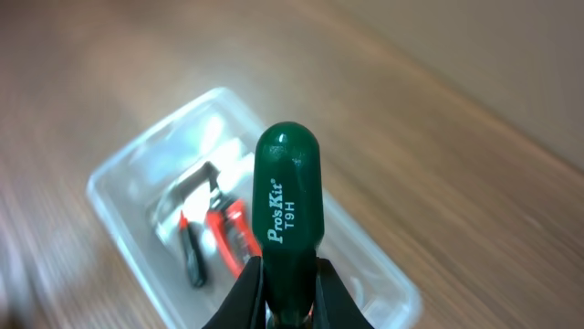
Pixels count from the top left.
Is the point at (373, 291) farther from the camera than the point at (245, 90)? Return a boolean. False
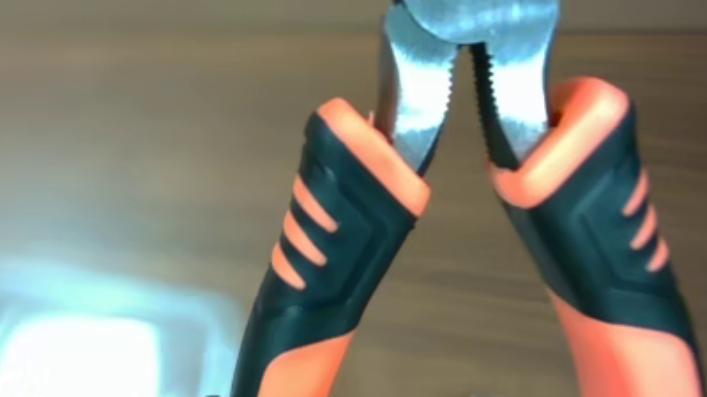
Is the point at (557, 334) farther from the camera than the point at (186, 179)? Return a boolean. False
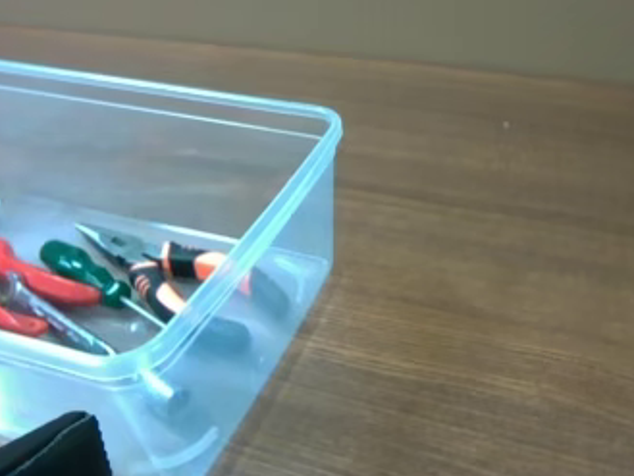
Is the point at (584, 419) farther from the camera than the point at (52, 212)? Return a boolean. False
